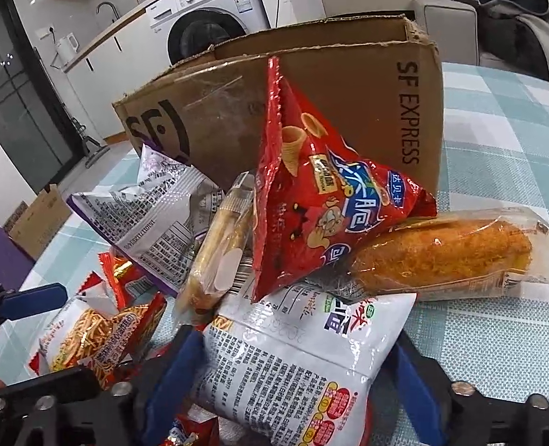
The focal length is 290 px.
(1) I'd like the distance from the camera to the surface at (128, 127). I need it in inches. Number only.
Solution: 8.1
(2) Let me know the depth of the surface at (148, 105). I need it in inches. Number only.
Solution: 7.2
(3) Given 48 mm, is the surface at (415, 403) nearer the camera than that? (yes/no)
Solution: No.
